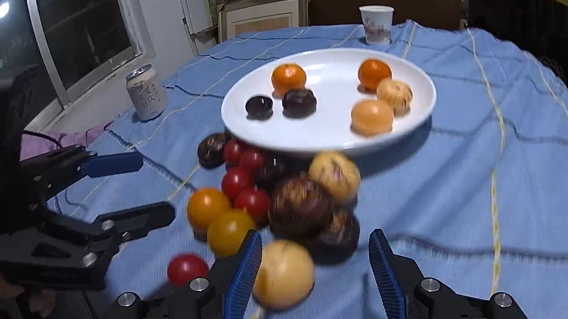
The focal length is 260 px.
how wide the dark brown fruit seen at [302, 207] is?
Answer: 0.040 m
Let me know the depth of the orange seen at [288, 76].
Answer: 0.316 m
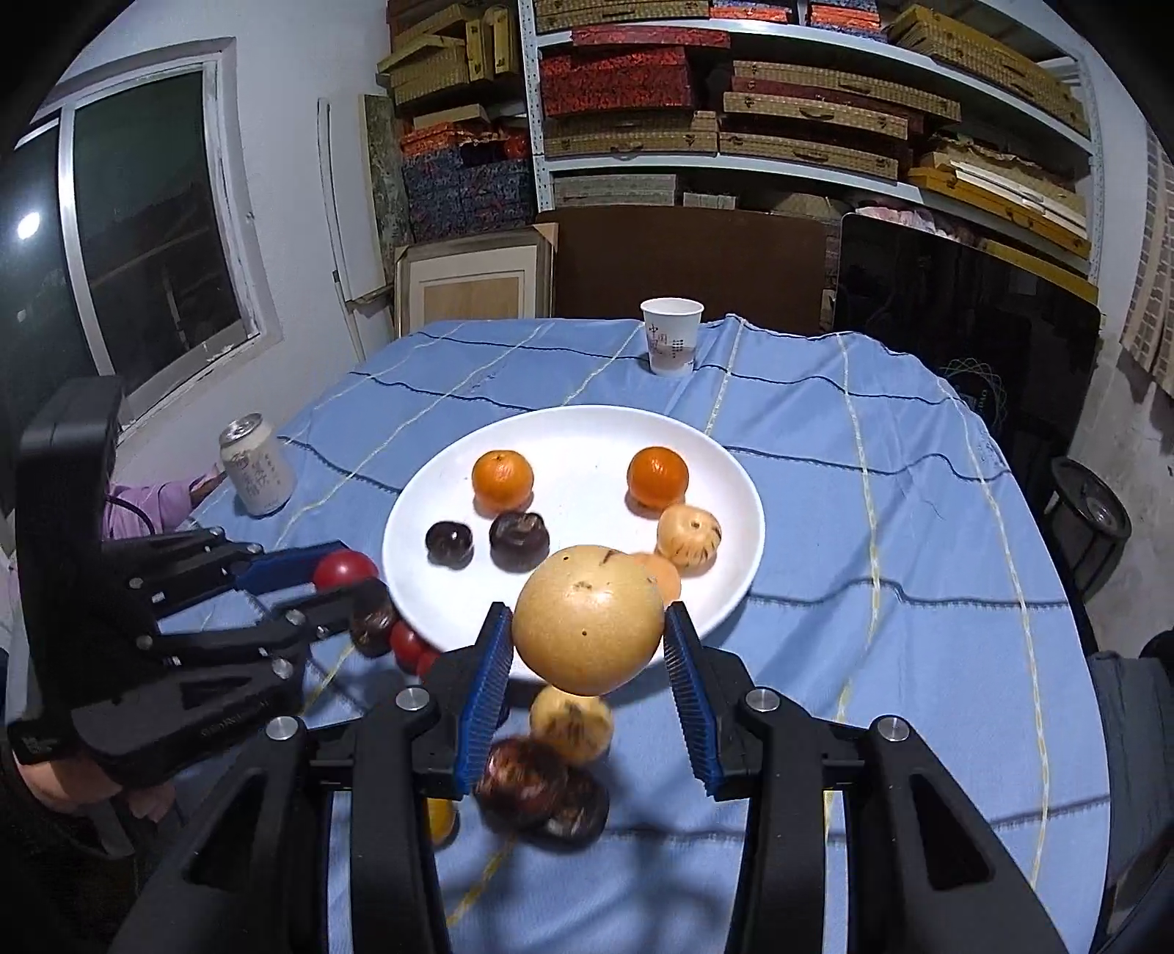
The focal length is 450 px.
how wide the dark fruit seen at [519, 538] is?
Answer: 0.039 m
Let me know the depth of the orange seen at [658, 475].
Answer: 0.311 m
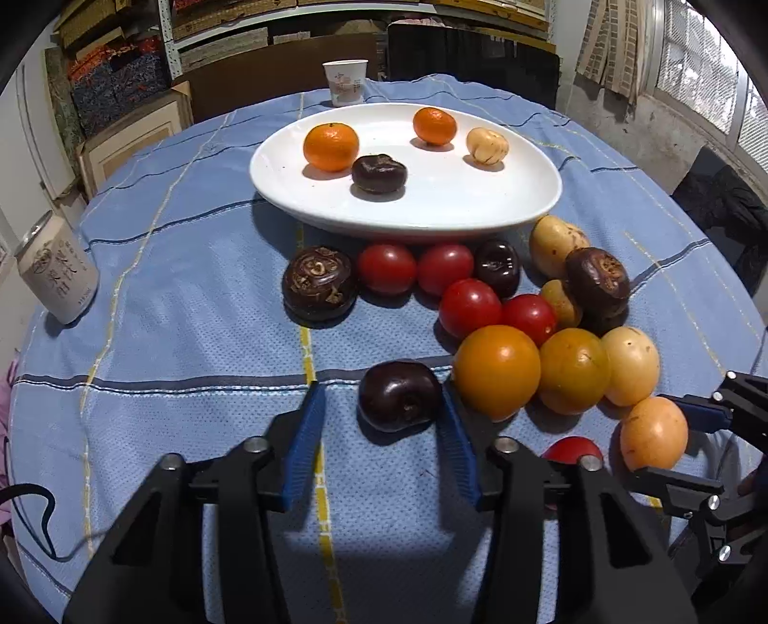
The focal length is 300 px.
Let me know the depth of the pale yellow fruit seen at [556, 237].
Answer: 0.143 m
